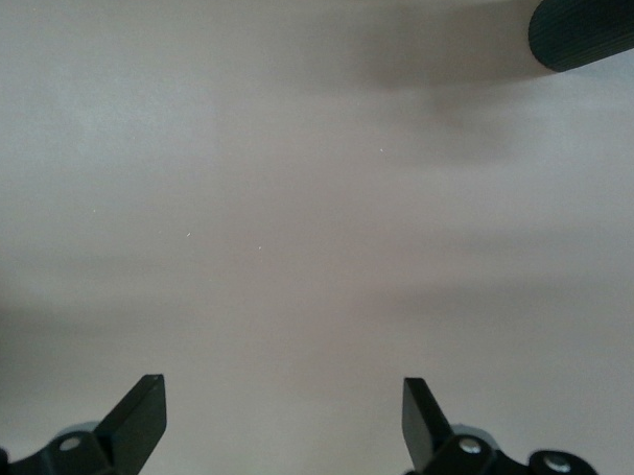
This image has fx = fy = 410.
How far into the scene is the spot at column 21, row 228, counting from the camera in inches?
Around 21.6 inches

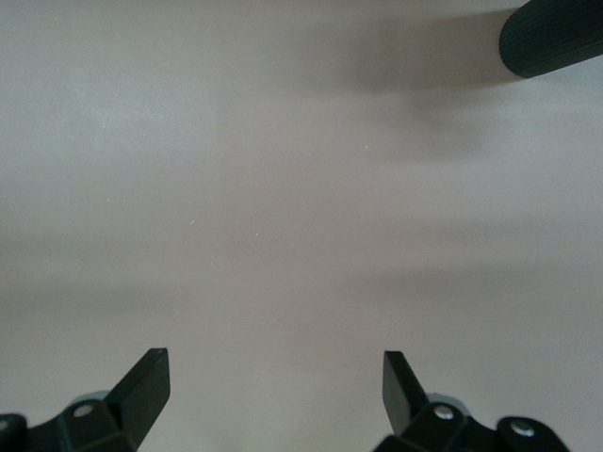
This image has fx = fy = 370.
How far into the scene is the spot at column 311, row 179, counting from the camera in inches?
Around 21.5 inches

